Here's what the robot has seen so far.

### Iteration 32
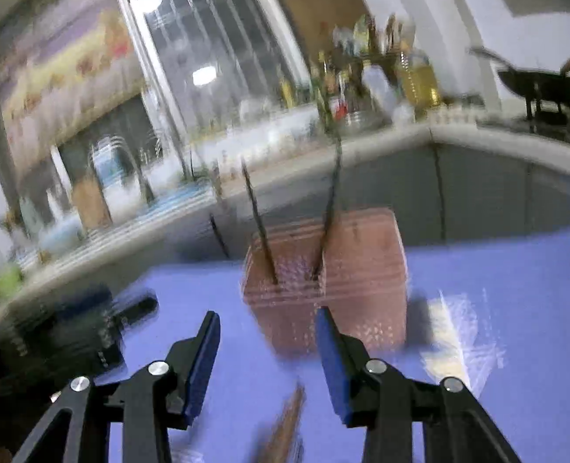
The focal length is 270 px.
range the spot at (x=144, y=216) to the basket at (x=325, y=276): 78.6 centimeters

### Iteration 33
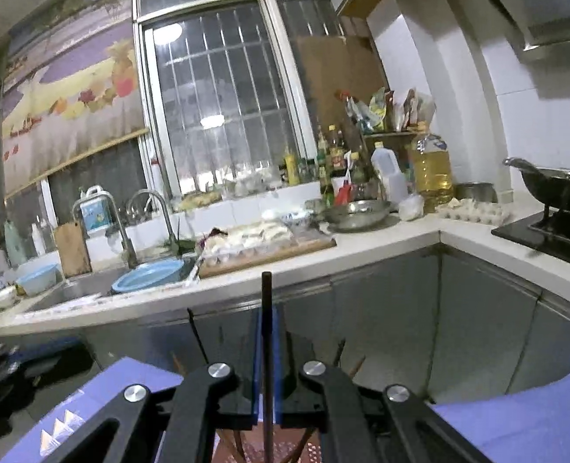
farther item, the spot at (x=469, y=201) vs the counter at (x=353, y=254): the spot at (x=469, y=201)
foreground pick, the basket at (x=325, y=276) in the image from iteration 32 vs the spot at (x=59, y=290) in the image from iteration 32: the basket at (x=325, y=276) in the image from iteration 32
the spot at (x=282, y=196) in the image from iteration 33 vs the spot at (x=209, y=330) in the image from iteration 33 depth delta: 50.8 centimeters
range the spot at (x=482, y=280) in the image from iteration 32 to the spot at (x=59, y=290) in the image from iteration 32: 123.0 centimeters
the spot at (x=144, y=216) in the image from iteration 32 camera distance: 85.9 centimeters
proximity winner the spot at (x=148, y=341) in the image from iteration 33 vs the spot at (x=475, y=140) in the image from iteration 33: the spot at (x=148, y=341) in the image from iteration 33
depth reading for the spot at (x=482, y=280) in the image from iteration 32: 29.5 centimeters
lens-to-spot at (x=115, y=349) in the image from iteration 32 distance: 10.6 centimeters
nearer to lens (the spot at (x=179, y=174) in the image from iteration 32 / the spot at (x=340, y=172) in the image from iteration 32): the spot at (x=340, y=172) in the image from iteration 32
